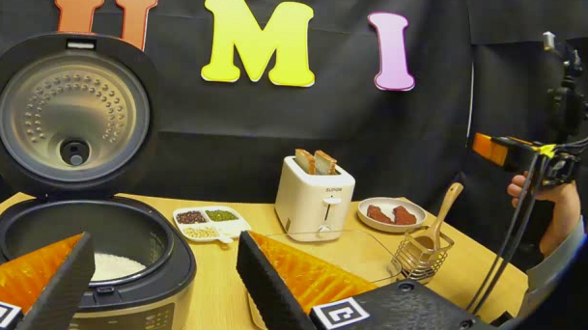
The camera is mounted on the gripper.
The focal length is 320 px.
the point at [49, 107] depth	27 cm
measured distance the point at [49, 107] to the point at [176, 308]	30 cm
farther one between the point at [295, 83] and the point at [207, 316]	the point at [295, 83]
range to the point at [98, 215]	35 cm
